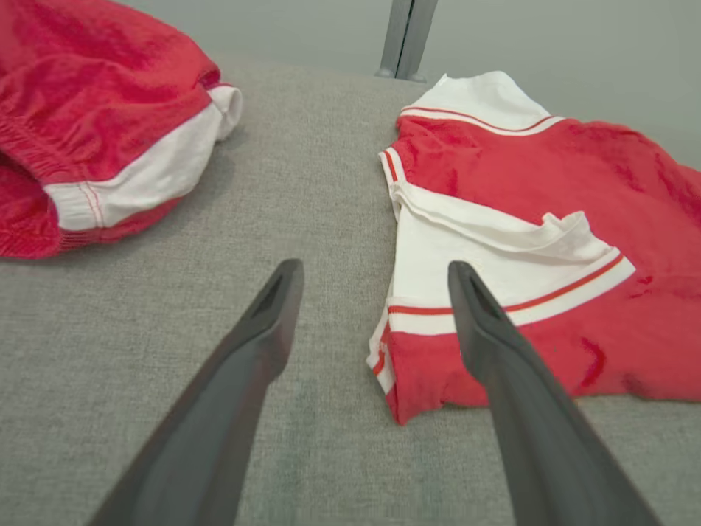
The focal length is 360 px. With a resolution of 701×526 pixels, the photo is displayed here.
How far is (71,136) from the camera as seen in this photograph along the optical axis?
169 millimetres

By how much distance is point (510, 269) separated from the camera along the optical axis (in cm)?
20.1

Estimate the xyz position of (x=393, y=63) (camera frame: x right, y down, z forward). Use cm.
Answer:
(8.2, -37.8, 66.2)

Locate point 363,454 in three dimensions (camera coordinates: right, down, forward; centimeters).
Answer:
(0.6, 8.0, 15.3)

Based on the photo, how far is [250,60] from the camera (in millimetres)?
352

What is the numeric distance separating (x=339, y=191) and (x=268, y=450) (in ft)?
0.50

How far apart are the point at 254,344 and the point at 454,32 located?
721mm

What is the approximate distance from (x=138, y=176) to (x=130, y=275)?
0.162ft

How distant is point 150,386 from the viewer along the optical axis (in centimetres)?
15.7

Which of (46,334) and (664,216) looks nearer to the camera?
(46,334)

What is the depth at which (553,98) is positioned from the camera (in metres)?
0.72

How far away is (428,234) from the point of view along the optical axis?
0.690 feet

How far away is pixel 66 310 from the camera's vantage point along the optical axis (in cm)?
17.0

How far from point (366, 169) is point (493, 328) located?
194mm

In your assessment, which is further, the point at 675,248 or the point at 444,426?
the point at 675,248

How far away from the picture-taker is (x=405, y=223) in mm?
210

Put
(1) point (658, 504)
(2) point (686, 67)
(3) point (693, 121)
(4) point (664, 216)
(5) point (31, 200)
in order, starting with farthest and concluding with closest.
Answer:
(3) point (693, 121) → (2) point (686, 67) → (4) point (664, 216) → (5) point (31, 200) → (1) point (658, 504)

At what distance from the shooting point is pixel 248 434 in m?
0.07

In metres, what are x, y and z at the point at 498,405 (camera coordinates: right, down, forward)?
(0.029, 0.028, 0.071)

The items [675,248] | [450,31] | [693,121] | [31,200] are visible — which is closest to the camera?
[31,200]

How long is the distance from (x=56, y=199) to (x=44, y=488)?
0.11 metres

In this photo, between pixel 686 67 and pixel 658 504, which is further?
pixel 686 67

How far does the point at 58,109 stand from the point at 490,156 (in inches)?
11.08
